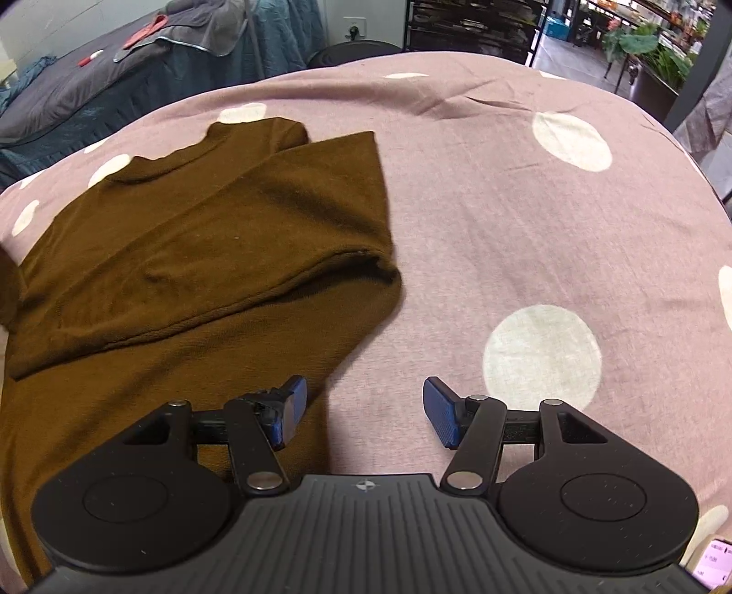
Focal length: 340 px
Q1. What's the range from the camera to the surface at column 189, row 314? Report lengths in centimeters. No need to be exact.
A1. About 22 centimeters.

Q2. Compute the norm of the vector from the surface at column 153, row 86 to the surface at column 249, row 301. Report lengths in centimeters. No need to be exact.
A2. My estimate is 83 centimeters.

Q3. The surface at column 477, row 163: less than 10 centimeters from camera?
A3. No.

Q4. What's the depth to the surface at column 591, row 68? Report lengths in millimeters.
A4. The surface at column 591, row 68 sits about 2144 millimeters away.

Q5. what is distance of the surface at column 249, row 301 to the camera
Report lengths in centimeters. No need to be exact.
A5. 22 centimeters.

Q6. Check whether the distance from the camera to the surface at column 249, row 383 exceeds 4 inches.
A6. Yes.

